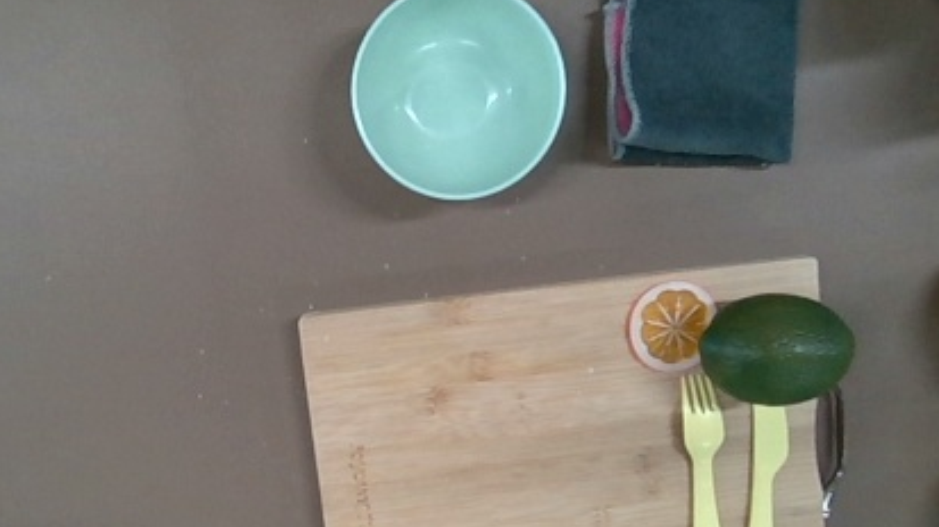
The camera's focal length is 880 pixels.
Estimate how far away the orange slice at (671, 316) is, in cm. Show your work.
Physical size ~ 5.7 cm
Opposite edges: (654, 369), (682, 283)
Size in the image = sqrt((682 - 654)**2 + (369 - 283)**2) = 90 px
Depth = focal length * physical size / size in the image = 880 * 5.7 / 90 = 55.7 cm
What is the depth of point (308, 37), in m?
0.53
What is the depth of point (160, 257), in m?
0.55
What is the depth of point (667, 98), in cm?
51.4
